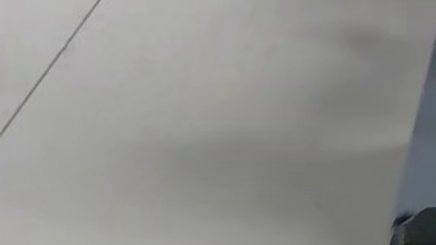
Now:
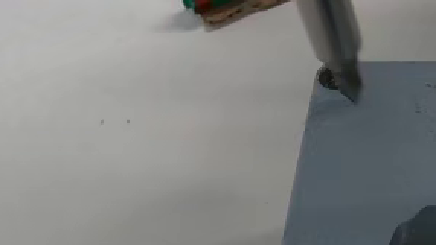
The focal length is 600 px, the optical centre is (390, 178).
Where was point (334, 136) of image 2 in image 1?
out of view
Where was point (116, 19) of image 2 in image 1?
out of view
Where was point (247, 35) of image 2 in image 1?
out of view
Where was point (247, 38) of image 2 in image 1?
out of view
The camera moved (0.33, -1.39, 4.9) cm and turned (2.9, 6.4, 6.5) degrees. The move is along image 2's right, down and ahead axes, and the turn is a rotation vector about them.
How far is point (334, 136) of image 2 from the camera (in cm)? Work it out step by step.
Same point in image 1: out of view, so can't triangulate
Depth: about 11.3 cm
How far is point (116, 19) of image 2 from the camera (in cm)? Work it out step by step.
Same point in image 1: out of view, so can't triangulate
Depth: about 22.4 cm
